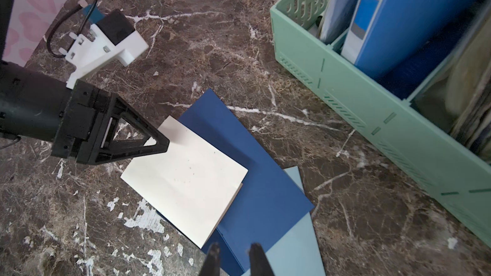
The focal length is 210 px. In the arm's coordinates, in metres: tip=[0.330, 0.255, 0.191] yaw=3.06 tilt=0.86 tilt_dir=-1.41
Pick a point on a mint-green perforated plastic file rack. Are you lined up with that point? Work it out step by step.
Mint-green perforated plastic file rack: pixel (473, 192)
Where the gripper would land if lowered straight down: (234, 256)
Error right in the image ≈ 0.173 m
Error up in the image ≈ 0.036 m
Image right, in the arm's axes = (cos(yaw), sin(yaw)) = (cos(3.06), sin(3.06)) = (-0.997, 0.082)
Image up, in the arm's axes = (-sin(yaw), cos(yaw)) = (-0.082, -0.997)
Move = error right * image right + error up * image up = 0.173 * (-0.997, 0.082) + 0.036 * (-0.082, -0.997) = (-0.175, -0.022) m
Goal = tip + move = (0.330, 0.255) + (-0.175, -0.022) = (0.155, 0.233) m
Distance to move = sqrt((-0.175)^2 + (-0.022)^2) = 0.176 m
Lined up (within 0.02 m)? 0.176 >= 0.02, so no
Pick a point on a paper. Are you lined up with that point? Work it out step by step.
Paper: pixel (188, 180)
Where the gripper would land if lowered straight down: (234, 256)
Error right in the image ≈ -0.097 m
Error up in the image ≈ 0.058 m
Image right, in the arm's axes = (cos(yaw), sin(yaw)) = (cos(3.06), sin(3.06)) = (-0.997, 0.082)
Image up, in the arm's axes = (-sin(yaw), cos(yaw)) = (-0.082, -0.997)
Move = error right * image right + error up * image up = -0.097 * (-0.997, 0.082) + 0.058 * (-0.082, -0.997) = (0.092, -0.066) m
Goal = tip + move = (0.330, 0.255) + (0.092, -0.066) = (0.422, 0.189) m
Distance to move = sqrt(0.092^2 + (-0.066)^2) = 0.113 m
Lined up (within 0.02 m)? 0.113 >= 0.02, so no
